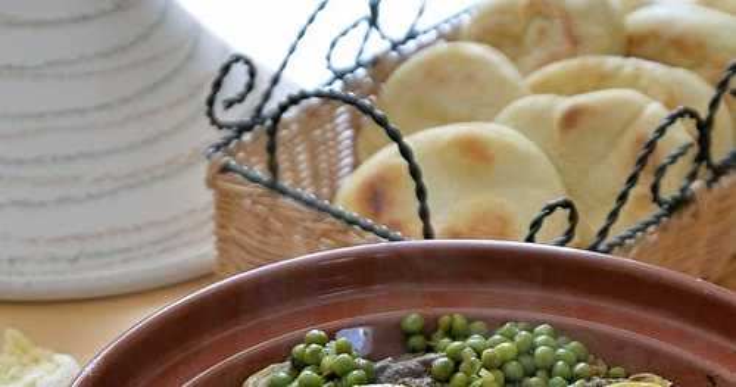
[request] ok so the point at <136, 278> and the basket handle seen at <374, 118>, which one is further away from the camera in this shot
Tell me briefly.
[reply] The point at <136, 278> is deeper.
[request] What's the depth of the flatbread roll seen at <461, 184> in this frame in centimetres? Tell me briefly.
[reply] I'd say 99.7 cm.
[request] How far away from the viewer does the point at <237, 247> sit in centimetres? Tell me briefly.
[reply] It's roughly 100.3 cm from the lens.
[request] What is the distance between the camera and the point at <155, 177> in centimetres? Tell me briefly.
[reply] Depth: 108.1 cm.
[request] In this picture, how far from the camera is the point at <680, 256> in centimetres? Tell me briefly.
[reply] Close to 97.3 cm.
